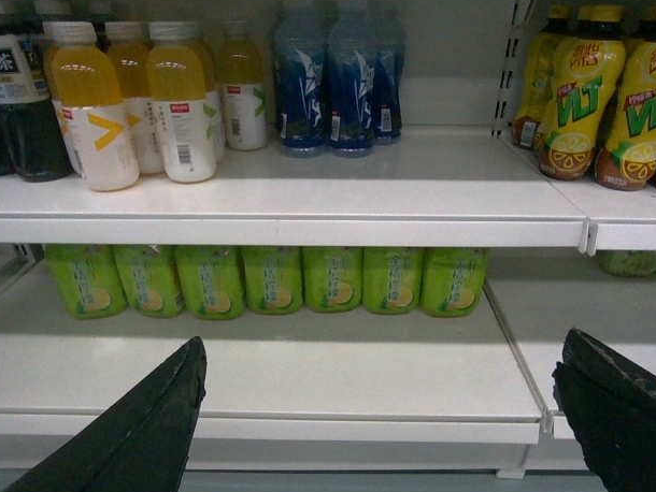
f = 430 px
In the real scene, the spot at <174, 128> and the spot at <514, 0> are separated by 56 cm, point to point.
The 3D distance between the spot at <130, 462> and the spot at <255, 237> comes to 42 cm.
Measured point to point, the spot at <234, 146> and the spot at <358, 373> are 40 cm apart.
